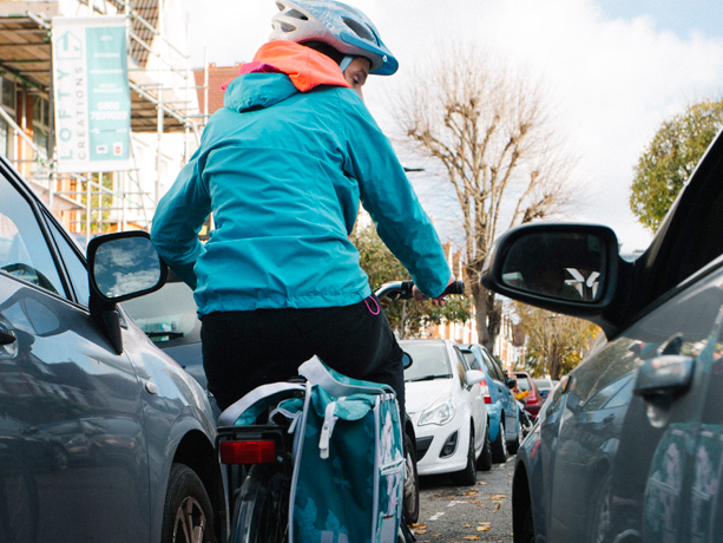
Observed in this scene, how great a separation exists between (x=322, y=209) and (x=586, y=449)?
0.92 meters

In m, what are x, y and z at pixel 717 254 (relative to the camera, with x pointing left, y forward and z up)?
(-0.73, 1.93, 0.03)

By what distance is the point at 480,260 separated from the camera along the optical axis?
3434cm

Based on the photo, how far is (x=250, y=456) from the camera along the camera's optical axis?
7.19 ft

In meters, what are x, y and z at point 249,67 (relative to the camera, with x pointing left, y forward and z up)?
(0.32, 2.70, 0.58)

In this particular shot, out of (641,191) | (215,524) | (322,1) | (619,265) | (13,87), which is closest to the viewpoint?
(619,265)

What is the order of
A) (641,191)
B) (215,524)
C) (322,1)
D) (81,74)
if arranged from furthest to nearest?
(81,74)
(641,191)
(215,524)
(322,1)

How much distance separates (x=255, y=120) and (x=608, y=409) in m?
1.22

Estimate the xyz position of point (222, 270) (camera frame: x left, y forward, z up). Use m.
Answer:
(0.35, 2.39, 0.00)

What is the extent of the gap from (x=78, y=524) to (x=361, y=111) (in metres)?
1.30

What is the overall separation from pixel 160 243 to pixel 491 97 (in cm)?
3176

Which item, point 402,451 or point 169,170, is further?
point 169,170

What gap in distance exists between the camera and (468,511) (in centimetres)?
792

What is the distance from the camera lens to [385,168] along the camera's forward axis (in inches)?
103

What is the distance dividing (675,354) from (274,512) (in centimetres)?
111

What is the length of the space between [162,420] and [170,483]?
20 centimetres

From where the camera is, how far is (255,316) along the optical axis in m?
2.34

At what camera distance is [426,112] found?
3398 centimetres

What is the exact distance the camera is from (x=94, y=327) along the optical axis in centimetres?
290

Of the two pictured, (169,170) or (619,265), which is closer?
(619,265)

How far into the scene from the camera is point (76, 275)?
3.12 metres

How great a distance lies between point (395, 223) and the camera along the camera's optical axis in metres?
2.63
